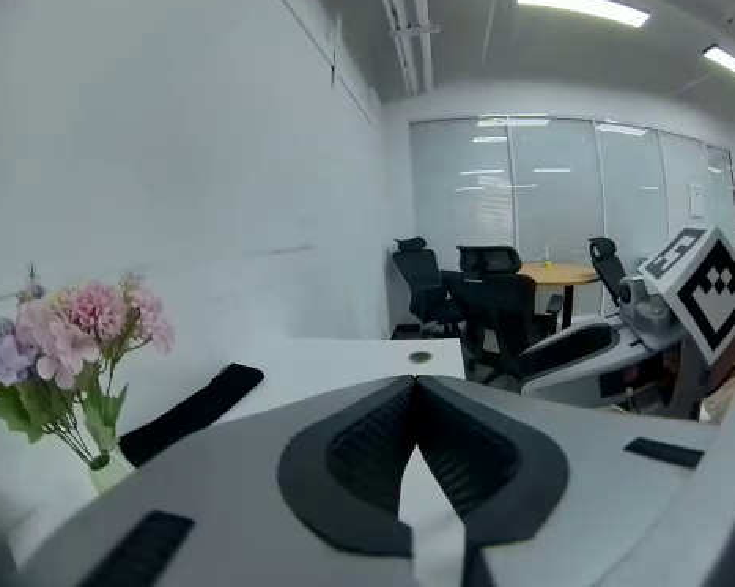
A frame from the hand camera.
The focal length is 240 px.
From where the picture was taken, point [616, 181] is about 1.5 meters away.
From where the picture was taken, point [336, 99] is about 1.2 meters away.
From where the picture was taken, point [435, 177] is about 2.2 meters away.
